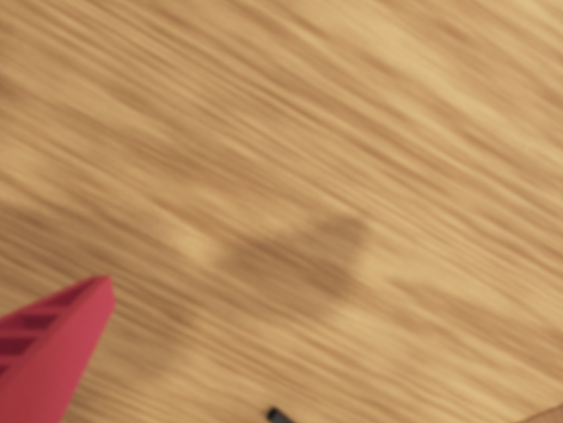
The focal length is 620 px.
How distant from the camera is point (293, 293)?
0.725ft

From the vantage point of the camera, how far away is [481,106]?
0.18 meters

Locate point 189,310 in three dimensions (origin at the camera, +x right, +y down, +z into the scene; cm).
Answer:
(-3.3, 3.6, 23.1)

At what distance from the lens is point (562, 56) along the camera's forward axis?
0.548ft

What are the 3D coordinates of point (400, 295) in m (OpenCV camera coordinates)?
(0.042, 0.029, 0.215)

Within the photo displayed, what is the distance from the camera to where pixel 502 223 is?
7.71 inches

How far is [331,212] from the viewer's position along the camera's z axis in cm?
20.3

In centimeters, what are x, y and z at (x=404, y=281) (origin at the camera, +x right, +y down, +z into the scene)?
(4.2, 2.4, 21.2)

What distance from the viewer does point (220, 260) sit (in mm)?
218

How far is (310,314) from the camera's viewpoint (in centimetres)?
22.5

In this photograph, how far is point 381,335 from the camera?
0.738 ft

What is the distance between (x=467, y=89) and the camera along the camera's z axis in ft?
0.58
